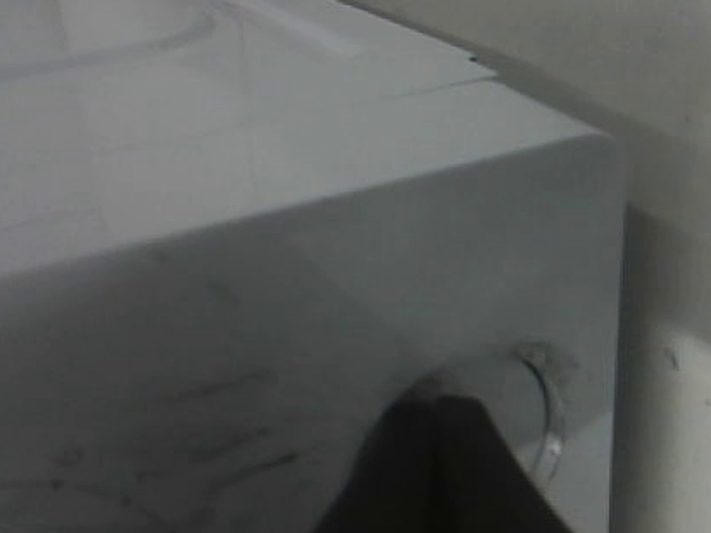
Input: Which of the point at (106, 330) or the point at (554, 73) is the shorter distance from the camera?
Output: The point at (106, 330).
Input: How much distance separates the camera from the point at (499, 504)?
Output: Roughly 88 millimeters.
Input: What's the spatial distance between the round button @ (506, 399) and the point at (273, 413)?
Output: Roughly 36 millimeters.
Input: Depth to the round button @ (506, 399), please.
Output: Roughly 125 millimeters.
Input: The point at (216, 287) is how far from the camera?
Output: Roughly 101 millimeters.
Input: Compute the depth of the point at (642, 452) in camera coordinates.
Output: Roughly 165 millimeters.
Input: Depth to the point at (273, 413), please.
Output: Roughly 108 millimeters.
